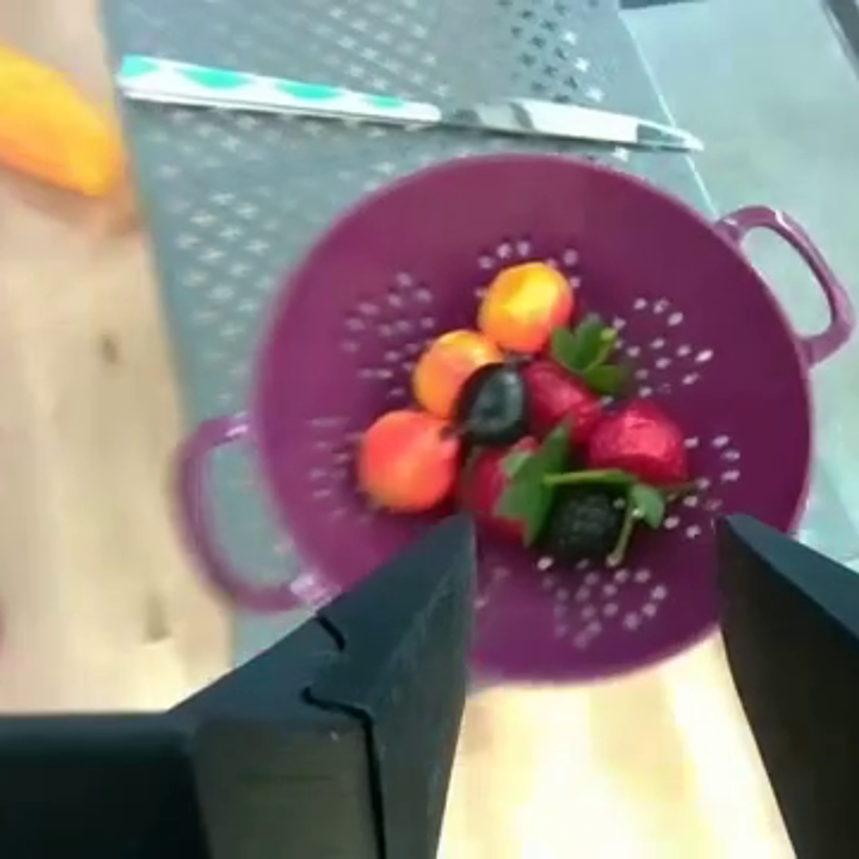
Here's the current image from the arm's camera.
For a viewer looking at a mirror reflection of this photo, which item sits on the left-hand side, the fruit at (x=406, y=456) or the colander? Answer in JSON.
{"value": "the colander"}
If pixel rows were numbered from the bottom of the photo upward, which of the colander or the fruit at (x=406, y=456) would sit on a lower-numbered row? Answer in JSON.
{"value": "the colander"}
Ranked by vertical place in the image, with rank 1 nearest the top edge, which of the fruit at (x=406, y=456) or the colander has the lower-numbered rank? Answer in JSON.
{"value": "the fruit"}
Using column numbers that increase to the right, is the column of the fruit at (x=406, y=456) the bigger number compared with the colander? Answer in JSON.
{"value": "no"}
